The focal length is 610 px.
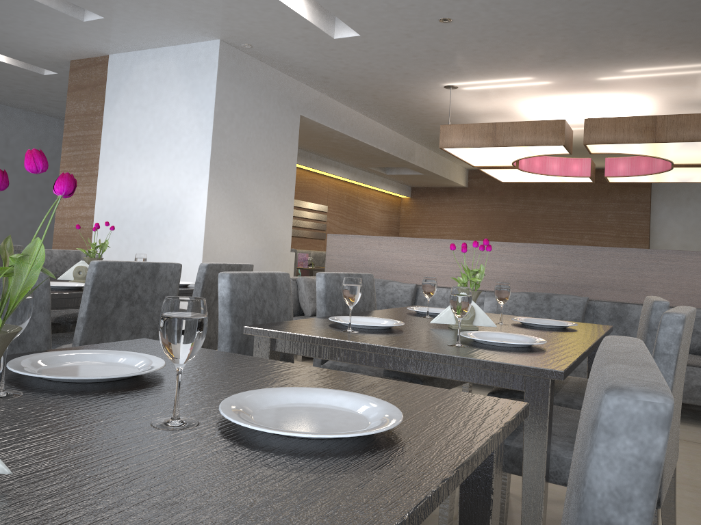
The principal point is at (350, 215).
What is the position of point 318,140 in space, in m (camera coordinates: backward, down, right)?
(-7.29, -0.90, -0.38)

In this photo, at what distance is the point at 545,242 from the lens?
10246 millimetres

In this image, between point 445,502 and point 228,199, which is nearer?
point 445,502

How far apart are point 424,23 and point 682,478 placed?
3.15 metres

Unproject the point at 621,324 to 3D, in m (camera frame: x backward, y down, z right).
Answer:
(-4.12, 0.75, 1.84)

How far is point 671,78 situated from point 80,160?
17.3ft

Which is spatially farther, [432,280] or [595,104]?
[595,104]

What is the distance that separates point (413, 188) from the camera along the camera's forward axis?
11.5 metres

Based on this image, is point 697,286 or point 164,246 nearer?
point 697,286

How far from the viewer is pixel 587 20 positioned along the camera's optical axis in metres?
4.05

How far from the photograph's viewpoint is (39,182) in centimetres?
845

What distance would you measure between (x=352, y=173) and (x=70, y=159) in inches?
179

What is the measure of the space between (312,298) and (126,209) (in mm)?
1861

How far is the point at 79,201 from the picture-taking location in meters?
5.52

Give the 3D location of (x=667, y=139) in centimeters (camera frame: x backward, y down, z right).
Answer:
(-486, -61, 255)

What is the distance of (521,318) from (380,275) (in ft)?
10.1

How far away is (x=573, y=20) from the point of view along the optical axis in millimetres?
4066

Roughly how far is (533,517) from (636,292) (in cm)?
347

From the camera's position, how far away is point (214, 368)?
38.9 inches

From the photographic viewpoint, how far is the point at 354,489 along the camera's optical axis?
515 millimetres

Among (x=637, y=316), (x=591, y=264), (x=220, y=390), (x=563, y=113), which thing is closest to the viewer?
(x=220, y=390)

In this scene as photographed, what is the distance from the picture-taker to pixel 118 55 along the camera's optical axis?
5436 millimetres

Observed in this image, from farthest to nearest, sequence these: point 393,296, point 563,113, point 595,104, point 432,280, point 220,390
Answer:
point 563,113, point 595,104, point 393,296, point 432,280, point 220,390
